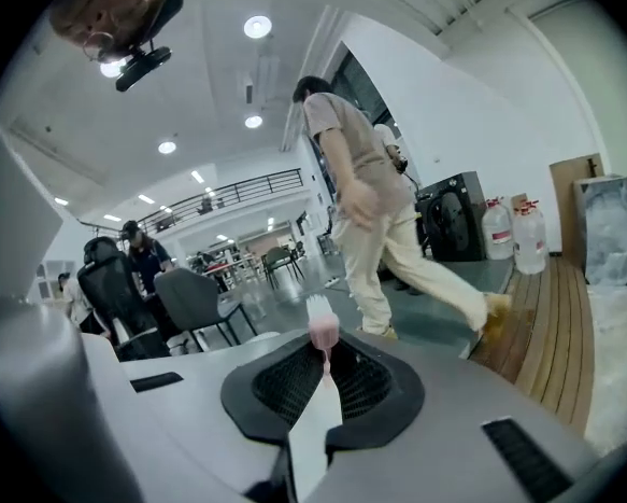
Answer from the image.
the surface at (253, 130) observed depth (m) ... 4.8
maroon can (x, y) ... No maroon can in view.
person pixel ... (379, 223)
